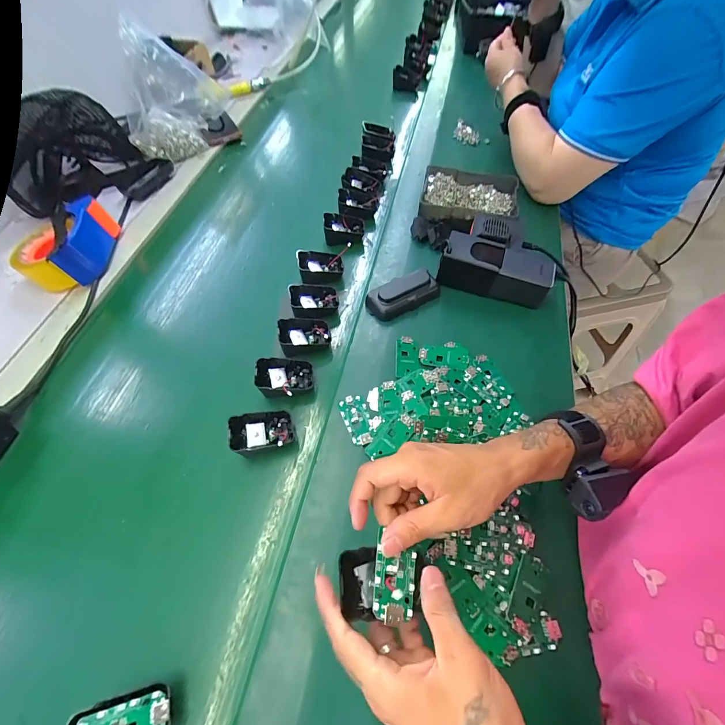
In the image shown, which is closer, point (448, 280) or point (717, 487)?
point (717, 487)

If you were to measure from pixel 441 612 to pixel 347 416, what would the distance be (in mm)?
229

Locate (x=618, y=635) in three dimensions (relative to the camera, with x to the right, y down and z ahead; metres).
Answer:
(0.201, 0.213, 0.266)

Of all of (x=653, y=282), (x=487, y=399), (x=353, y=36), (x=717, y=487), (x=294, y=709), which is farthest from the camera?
(x=353, y=36)

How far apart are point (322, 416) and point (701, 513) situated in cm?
34.6

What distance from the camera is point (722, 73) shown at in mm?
484

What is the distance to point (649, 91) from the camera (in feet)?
1.709

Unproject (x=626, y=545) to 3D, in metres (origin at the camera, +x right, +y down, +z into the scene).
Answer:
(0.214, 0.147, 0.275)

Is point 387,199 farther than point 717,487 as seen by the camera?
Yes

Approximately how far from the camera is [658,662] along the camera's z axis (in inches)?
8.76

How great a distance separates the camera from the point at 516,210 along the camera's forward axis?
0.592 meters

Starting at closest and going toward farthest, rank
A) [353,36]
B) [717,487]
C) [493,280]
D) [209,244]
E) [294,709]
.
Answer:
[717,487]
[294,709]
[493,280]
[209,244]
[353,36]

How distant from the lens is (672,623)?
0.219 metres

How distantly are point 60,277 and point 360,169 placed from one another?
0.527 m

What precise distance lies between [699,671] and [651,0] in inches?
32.90

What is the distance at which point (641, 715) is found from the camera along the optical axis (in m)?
0.244

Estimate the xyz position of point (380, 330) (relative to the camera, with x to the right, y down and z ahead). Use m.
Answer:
(0.027, -0.046, 0.501)

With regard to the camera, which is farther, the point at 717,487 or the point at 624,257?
the point at 624,257

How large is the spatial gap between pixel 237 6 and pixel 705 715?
1811 millimetres

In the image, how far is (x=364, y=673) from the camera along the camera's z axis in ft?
0.697

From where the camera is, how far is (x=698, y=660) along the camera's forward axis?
19.3cm

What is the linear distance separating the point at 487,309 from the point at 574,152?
12.72 inches

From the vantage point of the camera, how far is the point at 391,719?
201mm
